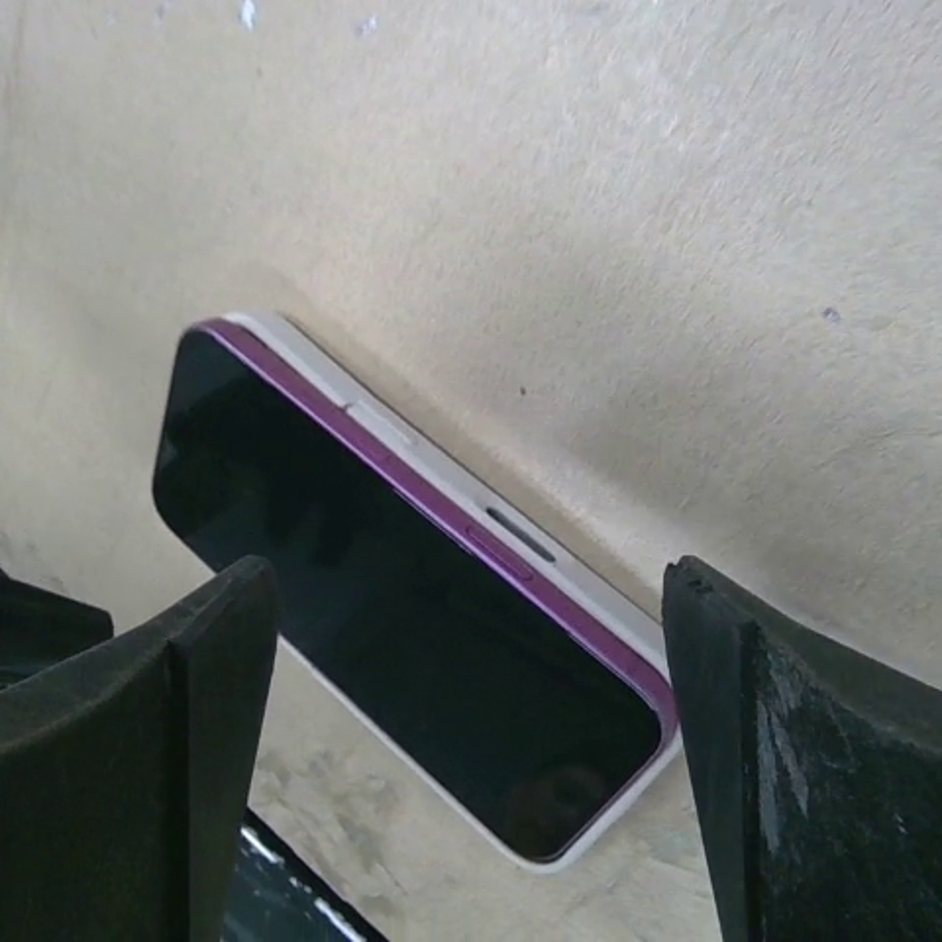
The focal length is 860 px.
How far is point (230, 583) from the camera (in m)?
0.126
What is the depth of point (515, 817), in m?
0.203
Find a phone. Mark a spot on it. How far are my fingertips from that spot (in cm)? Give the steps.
Where the fingertips would meet: pixel (469, 572), depth ~ 15.0 cm
Phone: pixel (489, 656), depth ~ 18.9 cm
Forward = object depth - fingertip depth = 18.9 - 15.0 = 3.9 cm
Right of the fingertips ~ 0.4 cm
Down from the fingertips ~ 2.3 cm
Straight-line distance = sqrt(forward**2 + right**2 + down**2) = sqrt(3.9**2 + 0.4**2 + 2.3**2) = 4.5 cm
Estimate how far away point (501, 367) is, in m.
0.188
